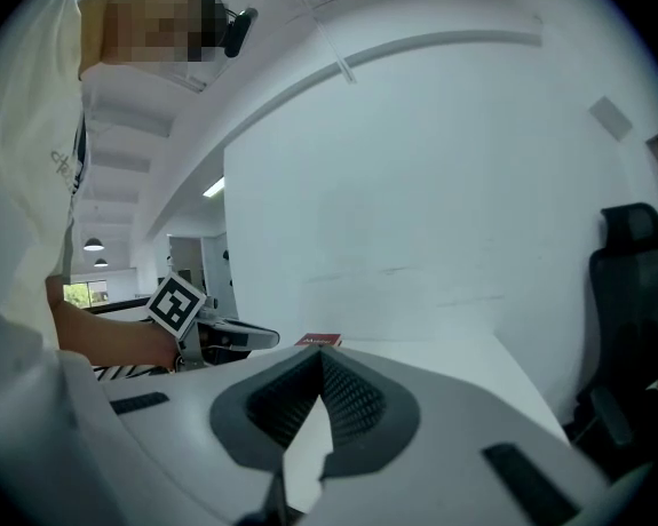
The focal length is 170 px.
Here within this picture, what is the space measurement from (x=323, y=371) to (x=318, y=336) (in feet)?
2.176

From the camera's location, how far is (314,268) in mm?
769

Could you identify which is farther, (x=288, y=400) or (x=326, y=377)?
(x=326, y=377)

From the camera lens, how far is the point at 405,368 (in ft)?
0.249

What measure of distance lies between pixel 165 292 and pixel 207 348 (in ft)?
0.335

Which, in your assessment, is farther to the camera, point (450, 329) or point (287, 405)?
point (450, 329)

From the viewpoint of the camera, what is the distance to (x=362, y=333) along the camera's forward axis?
2.255 feet

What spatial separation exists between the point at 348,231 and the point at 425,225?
288mm

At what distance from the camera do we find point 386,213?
2.035 feet

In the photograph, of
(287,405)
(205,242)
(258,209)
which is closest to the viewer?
(287,405)

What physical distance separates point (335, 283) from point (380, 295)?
0.191 m

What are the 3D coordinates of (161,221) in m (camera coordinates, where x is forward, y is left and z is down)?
(1.984, 2.591, -0.664)

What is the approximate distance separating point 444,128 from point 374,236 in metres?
0.506

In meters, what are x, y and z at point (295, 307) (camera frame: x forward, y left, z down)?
(0.827, 0.163, 0.218)

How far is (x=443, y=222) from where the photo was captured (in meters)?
0.536

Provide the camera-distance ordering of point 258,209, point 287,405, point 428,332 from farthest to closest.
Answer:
point 258,209, point 428,332, point 287,405

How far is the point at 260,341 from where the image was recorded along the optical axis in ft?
0.775

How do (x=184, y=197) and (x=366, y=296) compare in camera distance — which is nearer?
(x=366, y=296)

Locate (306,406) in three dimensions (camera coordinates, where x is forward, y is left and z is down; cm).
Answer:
(8.4, 1.2, 8.5)

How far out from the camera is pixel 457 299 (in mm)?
528

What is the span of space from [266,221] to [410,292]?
2.524 ft

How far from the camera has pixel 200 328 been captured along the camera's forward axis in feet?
0.630

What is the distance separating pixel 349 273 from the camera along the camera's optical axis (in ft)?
2.292
